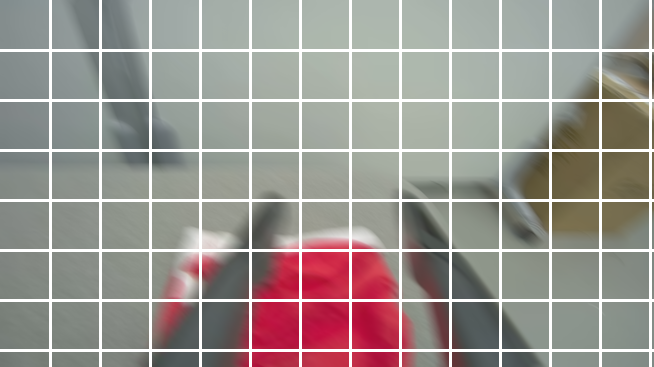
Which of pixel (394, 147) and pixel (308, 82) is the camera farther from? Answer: pixel (394, 147)
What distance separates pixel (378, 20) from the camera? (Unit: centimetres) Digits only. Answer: 49.2
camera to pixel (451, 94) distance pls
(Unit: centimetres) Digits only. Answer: 59.7
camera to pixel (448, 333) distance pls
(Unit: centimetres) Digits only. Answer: 6.9
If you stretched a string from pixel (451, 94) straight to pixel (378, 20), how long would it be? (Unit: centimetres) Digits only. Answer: 22.2
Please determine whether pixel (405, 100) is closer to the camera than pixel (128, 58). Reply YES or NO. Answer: NO
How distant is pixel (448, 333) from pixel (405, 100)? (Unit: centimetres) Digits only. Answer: 58.6
